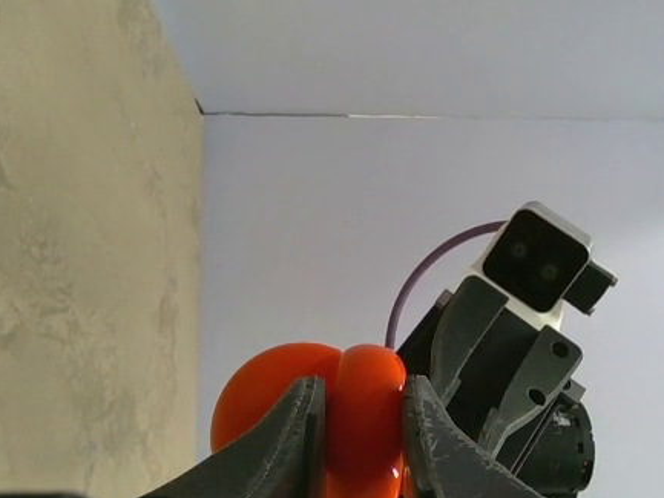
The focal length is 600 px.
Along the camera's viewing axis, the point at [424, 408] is 4.4 inches out.
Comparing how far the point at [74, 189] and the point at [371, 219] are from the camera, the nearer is the point at [74, 189].
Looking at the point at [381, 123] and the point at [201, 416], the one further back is the point at [381, 123].
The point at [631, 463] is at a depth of 31.8 inches.
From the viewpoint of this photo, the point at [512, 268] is 11.4 inches away.
